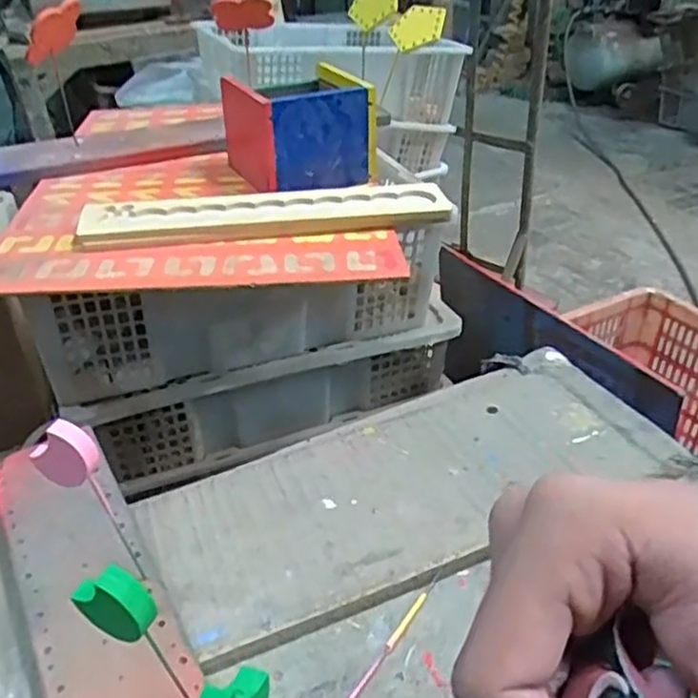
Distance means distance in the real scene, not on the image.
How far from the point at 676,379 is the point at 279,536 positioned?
3.422 ft

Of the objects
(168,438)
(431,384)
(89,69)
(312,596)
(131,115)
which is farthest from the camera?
(89,69)

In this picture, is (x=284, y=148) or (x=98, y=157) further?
(x=98, y=157)

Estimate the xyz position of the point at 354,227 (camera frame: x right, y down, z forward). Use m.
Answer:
(0.005, -0.127, 0.738)

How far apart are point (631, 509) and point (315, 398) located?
72.6 centimetres

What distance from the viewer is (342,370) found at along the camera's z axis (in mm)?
850

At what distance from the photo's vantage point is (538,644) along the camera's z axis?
150mm

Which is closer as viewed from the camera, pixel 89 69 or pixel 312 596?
pixel 312 596

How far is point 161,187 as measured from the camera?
2.820 ft

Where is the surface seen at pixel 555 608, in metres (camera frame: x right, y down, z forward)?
(0.044, 0.056, 0.151)

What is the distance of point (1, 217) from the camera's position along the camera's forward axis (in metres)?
0.818

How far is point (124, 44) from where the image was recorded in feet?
6.990

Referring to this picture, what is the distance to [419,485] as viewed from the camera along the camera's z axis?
59.0cm

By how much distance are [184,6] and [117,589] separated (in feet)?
8.106

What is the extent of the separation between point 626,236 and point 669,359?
1.250 metres

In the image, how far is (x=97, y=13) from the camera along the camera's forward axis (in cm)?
231.0

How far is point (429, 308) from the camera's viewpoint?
0.934 metres

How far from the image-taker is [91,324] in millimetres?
723

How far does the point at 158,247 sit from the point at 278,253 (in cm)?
11.8

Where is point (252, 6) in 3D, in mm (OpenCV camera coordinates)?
(-121, -430, 887)

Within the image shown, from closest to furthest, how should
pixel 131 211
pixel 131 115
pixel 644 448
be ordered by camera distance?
pixel 644 448 < pixel 131 211 < pixel 131 115

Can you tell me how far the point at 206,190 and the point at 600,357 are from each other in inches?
19.11

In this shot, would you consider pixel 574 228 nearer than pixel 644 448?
No
